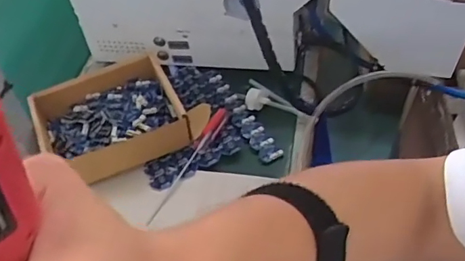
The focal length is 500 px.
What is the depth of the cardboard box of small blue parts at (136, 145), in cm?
63.7
